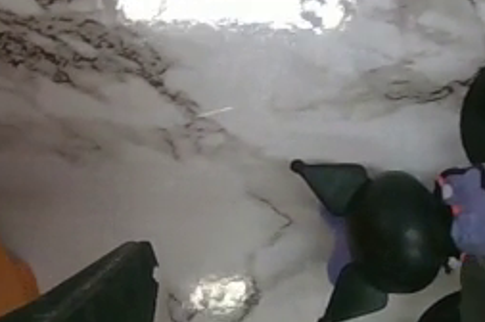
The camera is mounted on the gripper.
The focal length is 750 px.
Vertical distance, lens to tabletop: 0.241 m
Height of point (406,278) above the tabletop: 0.029 m
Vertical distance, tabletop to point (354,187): 0.023 m
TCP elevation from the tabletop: 0.096 m
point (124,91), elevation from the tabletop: 0.000 m
